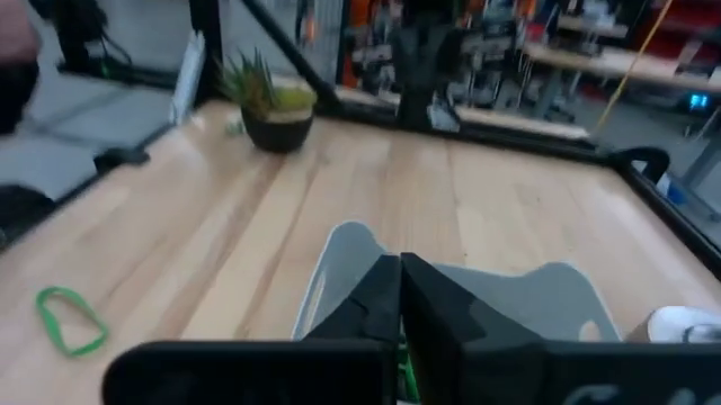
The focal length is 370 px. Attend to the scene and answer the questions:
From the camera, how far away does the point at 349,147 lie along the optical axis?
1.832ft

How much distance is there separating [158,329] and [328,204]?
0.217 metres

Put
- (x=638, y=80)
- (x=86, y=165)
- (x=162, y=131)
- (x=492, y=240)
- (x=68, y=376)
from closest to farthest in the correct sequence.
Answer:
(x=68, y=376) → (x=492, y=240) → (x=86, y=165) → (x=162, y=131) → (x=638, y=80)

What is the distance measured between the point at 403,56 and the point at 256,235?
234 millimetres

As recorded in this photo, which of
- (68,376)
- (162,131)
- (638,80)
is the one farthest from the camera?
(638,80)

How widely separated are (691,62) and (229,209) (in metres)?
2.925

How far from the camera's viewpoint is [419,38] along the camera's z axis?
14.22 inches

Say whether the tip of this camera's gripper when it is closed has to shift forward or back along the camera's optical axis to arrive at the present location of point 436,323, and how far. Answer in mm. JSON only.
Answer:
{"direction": "back", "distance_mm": 43}

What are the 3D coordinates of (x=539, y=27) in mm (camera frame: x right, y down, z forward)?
(1146, -1146, 2341)

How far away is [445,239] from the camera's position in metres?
0.409

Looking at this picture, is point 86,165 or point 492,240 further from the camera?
point 86,165

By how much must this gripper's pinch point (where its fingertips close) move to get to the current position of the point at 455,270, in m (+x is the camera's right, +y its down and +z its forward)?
(0.065, 0.035, 0.185)

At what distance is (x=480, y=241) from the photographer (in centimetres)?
41.5

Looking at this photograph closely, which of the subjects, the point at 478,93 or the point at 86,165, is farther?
the point at 478,93

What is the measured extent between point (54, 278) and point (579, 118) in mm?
3706

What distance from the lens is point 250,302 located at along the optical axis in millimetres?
305

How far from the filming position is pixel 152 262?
1.062ft

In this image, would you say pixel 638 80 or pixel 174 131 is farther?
pixel 638 80

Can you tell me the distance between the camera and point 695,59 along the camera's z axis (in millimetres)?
2210

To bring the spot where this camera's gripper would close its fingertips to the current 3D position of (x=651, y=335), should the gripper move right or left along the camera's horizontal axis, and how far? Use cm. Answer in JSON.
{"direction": "right", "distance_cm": 22.4}

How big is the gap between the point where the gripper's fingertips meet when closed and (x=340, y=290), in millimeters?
202

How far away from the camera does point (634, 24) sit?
307.3 cm

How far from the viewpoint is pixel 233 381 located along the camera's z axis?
0.114 feet

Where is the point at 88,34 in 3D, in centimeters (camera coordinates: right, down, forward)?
(-46.9, -29.1, 61.8)

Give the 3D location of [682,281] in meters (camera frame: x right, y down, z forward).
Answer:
(0.358, 0.087, 0.404)

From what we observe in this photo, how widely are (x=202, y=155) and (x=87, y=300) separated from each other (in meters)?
0.243

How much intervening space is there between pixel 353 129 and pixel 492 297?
15.47 inches
